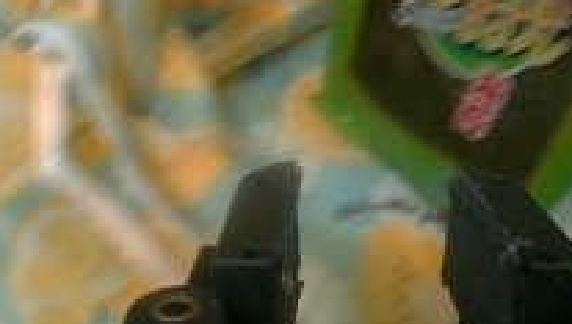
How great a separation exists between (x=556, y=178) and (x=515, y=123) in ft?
0.063

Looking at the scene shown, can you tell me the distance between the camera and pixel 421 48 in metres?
0.185

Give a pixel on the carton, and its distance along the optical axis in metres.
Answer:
(504, 9), 0.160 metres

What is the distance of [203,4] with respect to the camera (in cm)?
26.8

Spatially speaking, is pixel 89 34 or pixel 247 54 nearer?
pixel 89 34

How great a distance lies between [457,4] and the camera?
0.560 feet

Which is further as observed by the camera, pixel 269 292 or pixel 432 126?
pixel 432 126

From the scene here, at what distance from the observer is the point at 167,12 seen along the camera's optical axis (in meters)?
0.206

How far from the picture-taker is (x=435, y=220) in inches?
8.03

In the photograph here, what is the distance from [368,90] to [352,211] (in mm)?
43

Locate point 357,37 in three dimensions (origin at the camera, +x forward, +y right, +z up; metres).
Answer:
(0.206, 0.025, 0.042)

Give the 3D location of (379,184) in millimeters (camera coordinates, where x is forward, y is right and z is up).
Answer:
(215, 34, -8)

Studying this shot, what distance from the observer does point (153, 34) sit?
197 millimetres

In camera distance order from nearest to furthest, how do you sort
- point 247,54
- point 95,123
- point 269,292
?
point 269,292, point 95,123, point 247,54

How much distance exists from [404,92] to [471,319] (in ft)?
0.393

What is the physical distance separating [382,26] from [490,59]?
1.63 inches

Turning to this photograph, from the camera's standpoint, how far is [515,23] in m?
0.158

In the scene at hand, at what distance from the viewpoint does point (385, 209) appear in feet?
0.683
